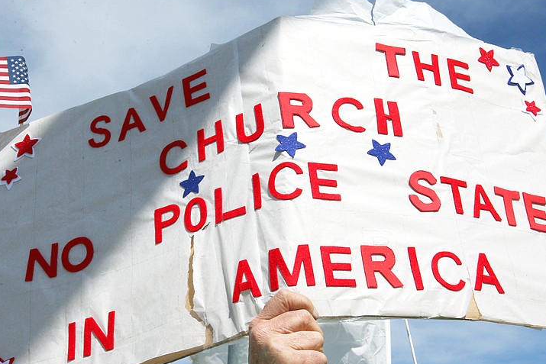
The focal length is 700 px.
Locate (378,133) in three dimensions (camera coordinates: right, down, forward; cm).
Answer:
(49, -22, 331)

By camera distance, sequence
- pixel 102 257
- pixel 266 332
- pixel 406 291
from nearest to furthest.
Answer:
pixel 266 332, pixel 406 291, pixel 102 257

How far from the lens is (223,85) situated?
11.8 feet

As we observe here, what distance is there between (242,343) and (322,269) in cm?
194

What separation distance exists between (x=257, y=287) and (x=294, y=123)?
2.63ft

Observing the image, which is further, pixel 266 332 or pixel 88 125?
pixel 88 125

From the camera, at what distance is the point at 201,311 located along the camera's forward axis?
3.10m

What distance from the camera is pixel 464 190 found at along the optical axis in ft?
10.8

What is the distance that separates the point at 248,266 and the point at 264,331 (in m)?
0.87

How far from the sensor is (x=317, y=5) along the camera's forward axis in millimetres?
3777

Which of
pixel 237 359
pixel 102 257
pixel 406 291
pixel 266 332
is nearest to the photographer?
pixel 266 332

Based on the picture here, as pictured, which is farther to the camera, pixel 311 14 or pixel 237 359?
pixel 237 359

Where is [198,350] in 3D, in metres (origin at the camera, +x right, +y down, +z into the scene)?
(-0.33, 0.74, 3.02)

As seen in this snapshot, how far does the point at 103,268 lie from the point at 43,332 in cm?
45

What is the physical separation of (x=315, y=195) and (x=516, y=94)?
4.65 feet

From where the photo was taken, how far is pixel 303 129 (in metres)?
3.26

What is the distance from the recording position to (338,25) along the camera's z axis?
3.64 meters

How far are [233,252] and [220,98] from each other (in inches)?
34.8

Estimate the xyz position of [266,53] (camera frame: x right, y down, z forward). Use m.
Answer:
(-0.04, -0.64, 3.53)

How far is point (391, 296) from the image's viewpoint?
289 cm

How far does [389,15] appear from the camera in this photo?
381 cm

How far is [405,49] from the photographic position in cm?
366

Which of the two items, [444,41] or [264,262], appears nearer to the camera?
[264,262]
